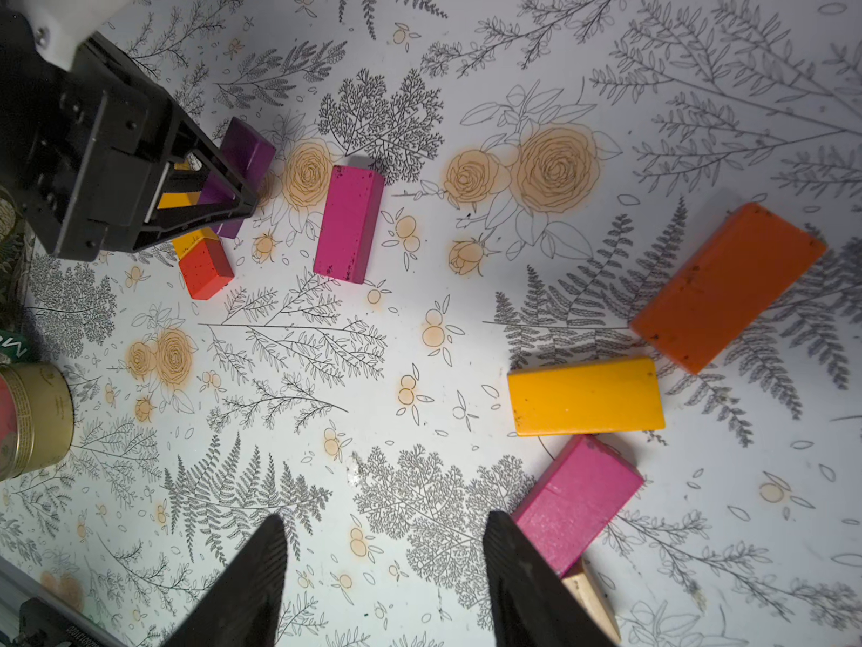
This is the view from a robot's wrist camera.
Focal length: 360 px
Robot, how far are your fingertips from the orange block at <757, 253>?
[1] 25.6 cm
[2] 17.0 cm
Answer: [2] 17.0 cm
Robot, how far are your fingertips from the purple block at <245, 149>?
[1] 43.4 cm
[2] 20.0 cm
Answer: [2] 20.0 cm
Robot, how far are your fingertips from the magenta block at <588, 484>?
[1] 11.7 cm
[2] 7.5 cm
Answer: [1] 11.7 cm
Robot, how far are your fingertips from the yellow-orange block at <591, 397>?
[1] 21.6 cm
[2] 11.8 cm
[3] 39.7 cm
Answer: [2] 11.8 cm
